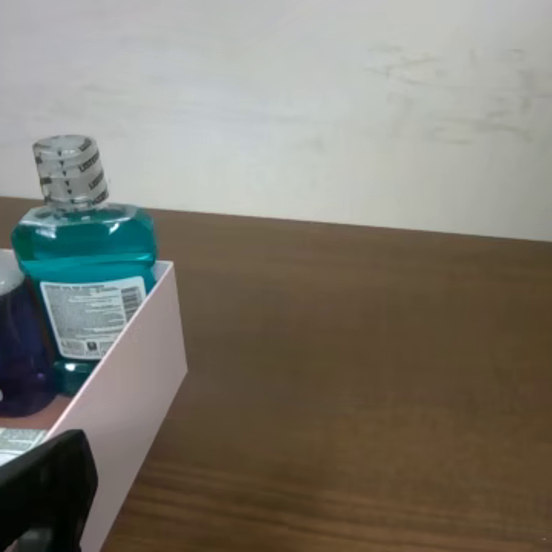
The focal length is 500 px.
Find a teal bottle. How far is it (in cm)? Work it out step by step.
Pixel: (83, 239)
Endpoints: (28, 275), (154, 235)
Span in the image = √((154 − 28)² + (275 − 235)²) = 132 px
Actual span ≈ 7.5 cm
Depth = focal length × actual span / span in the image = 500 × 7.5 / 132 = 28.4 cm
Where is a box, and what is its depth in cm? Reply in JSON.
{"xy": [117, 408], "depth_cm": 25.7}
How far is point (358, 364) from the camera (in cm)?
39.2
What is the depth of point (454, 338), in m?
0.43
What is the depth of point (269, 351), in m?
0.40
